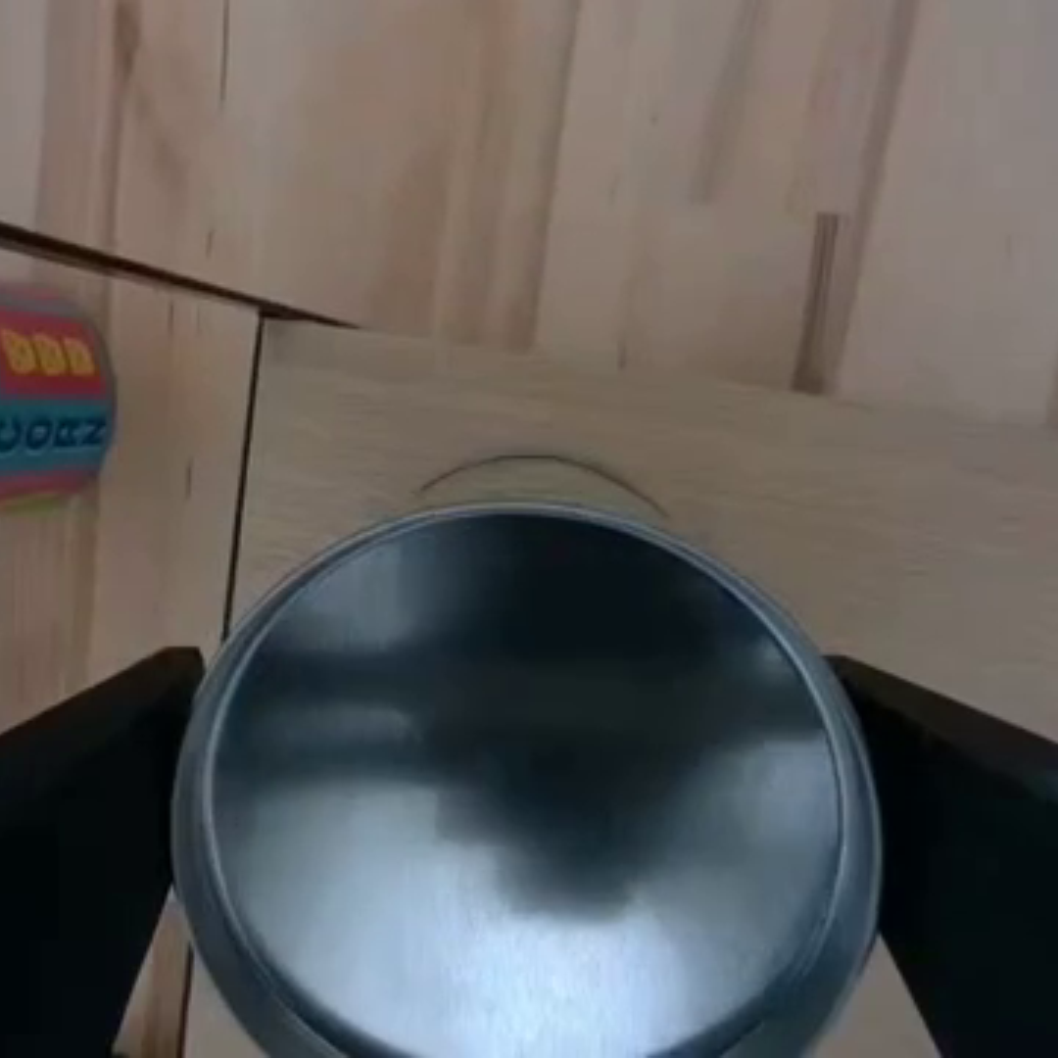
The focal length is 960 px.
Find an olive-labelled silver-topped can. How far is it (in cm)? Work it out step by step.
Position in the image: (530, 812)
Opposite edges: (183, 759), (865, 759)
Size in pixels = 865 − 183 = 682 px
Physical size ≈ 6.3 cm
Depth = focal length × physical size / size in pixels = 960 × 6.3 / 682 = 8.9 cm
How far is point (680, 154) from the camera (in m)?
0.216
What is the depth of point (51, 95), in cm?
24.9
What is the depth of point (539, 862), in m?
0.089
